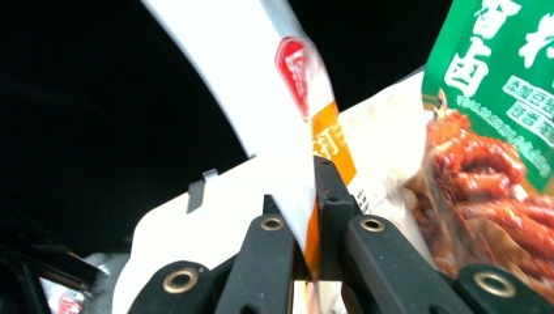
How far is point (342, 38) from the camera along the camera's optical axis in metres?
0.852

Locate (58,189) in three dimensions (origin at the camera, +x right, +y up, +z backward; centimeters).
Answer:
(-68.9, -9.8, -88.9)

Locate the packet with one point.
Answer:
(297, 118)

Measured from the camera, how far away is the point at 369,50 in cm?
90.0

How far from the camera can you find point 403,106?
199mm

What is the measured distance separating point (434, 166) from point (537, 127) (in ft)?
0.221

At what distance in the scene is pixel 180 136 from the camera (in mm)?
878

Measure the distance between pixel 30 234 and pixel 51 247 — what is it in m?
0.088

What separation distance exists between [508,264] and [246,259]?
0.117 metres

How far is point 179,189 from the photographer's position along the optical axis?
1.000 m

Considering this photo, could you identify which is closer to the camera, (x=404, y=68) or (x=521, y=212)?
(x=521, y=212)

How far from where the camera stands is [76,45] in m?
0.673

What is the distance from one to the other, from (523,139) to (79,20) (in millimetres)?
826

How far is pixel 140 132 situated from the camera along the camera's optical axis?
840 mm

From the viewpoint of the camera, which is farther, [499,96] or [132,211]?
[132,211]

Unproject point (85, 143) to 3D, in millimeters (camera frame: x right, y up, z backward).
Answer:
(-557, 43, -823)

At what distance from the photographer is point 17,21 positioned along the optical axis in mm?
628
